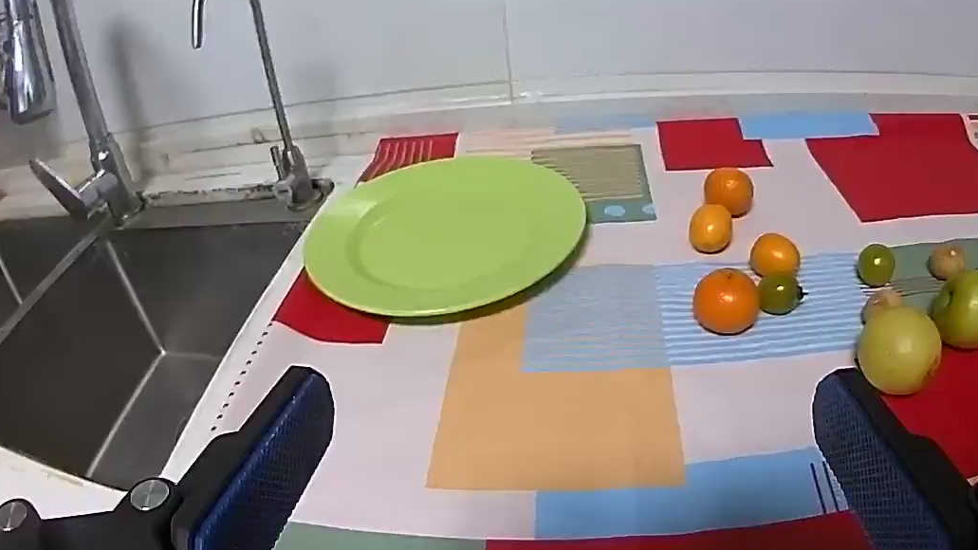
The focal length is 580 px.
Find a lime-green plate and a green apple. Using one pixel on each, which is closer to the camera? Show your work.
Lime-green plate: pixel (450, 235), depth ≈ 44.3 cm
Green apple: pixel (967, 308), depth ≈ 28.3 cm
Compare the depths: 28.3 < 44.3
Answer: green apple
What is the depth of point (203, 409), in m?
0.280
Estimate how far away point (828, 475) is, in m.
0.243
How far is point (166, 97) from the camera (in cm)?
58.8
